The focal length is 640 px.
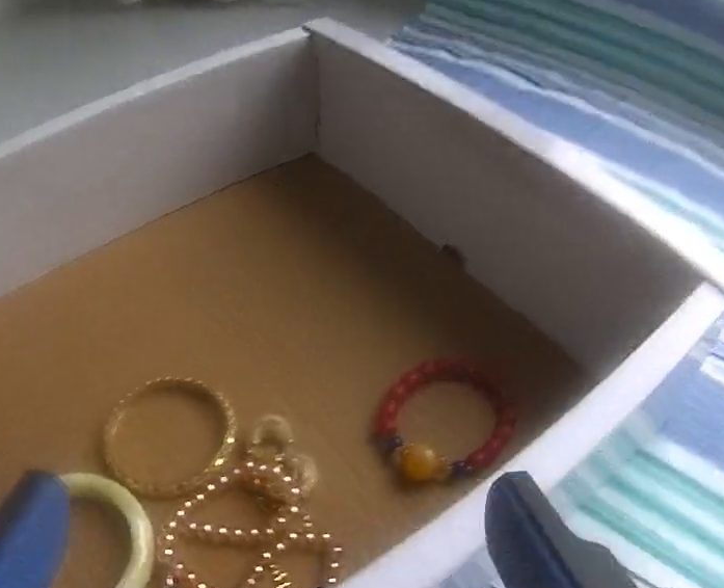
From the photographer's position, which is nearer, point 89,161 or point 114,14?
point 89,161

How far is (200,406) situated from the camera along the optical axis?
30.8 cm

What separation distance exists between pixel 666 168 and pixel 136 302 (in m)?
0.398

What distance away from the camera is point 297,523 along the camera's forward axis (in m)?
0.267

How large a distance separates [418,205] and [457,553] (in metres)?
0.256

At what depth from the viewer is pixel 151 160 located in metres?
0.377

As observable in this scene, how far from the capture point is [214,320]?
348 millimetres

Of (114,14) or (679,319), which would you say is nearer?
(679,319)

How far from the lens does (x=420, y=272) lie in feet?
1.228

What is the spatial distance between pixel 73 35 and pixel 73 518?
2.014 ft

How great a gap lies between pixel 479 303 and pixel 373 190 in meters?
0.114

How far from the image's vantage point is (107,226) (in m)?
0.385

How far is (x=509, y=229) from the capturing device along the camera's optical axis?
333mm

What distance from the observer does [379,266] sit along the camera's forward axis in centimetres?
37.7

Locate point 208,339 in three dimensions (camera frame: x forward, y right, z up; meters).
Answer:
(0.339, -0.083, -0.025)

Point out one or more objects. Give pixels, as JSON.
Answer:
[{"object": "jade bangle", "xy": [104, 566]}]

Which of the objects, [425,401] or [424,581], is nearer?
[424,581]

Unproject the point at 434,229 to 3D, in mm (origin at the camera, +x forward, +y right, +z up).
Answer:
(385, 44, 39)
